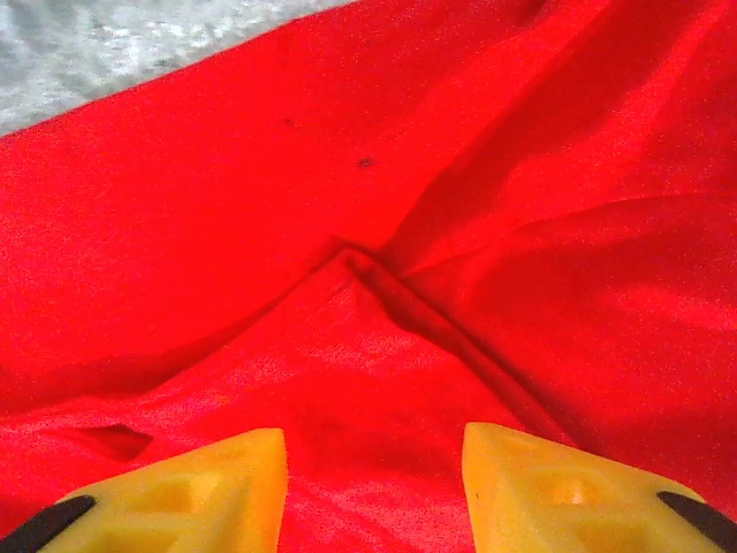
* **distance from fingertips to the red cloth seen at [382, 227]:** 2.3 in
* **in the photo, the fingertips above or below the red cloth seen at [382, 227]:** below
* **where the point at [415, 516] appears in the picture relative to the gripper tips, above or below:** below
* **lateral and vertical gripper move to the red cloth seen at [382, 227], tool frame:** right 0.1 in / up 1.2 in
